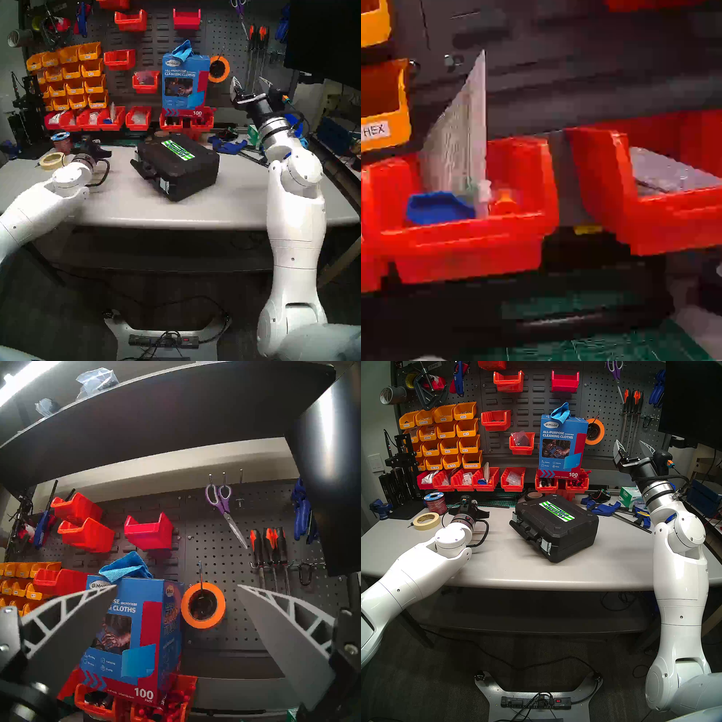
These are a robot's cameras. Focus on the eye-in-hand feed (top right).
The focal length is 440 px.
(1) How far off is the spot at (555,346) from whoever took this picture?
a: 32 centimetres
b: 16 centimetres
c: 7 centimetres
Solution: a: 32 centimetres
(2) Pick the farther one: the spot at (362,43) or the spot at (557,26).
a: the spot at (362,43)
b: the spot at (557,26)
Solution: b: the spot at (557,26)
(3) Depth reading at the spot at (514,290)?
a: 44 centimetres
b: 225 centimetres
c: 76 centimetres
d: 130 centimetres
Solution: a: 44 centimetres
